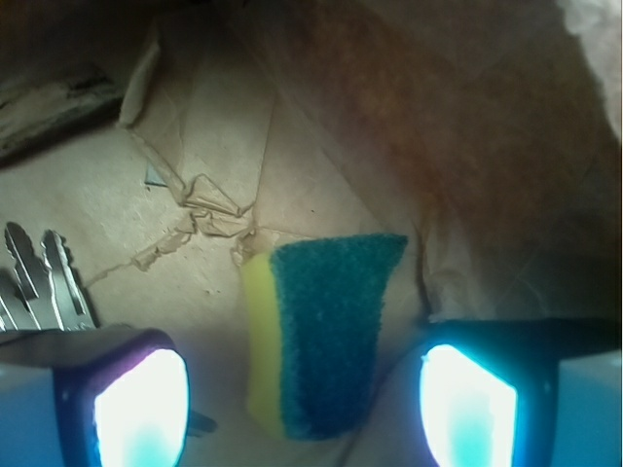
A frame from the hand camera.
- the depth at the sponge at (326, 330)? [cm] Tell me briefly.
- The distance from the camera to the sponge at (326, 330) is 8.1 centimeters.
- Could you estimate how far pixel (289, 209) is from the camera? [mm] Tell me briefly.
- The camera sees pixel (289, 209) at a depth of 116 millimeters.
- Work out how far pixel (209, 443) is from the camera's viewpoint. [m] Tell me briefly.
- The z-distance from the camera to pixel (209, 443) is 0.102 meters.
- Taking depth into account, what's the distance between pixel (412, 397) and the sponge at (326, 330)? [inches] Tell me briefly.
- The straight-line distance between pixel (412, 397) and the sponge at (326, 330) is 2.4 inches.
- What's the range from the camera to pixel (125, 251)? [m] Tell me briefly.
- The range from the camera to pixel (125, 251) is 0.103 meters.
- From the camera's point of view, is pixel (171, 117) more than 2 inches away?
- yes
